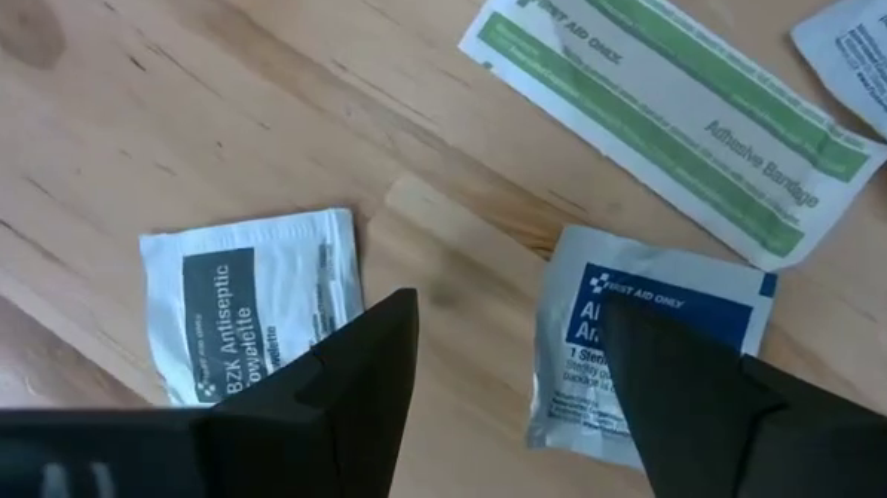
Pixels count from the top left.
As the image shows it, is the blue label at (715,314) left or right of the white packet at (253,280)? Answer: right
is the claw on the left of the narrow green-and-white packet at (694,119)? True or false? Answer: True
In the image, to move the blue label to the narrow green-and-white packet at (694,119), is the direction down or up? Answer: up
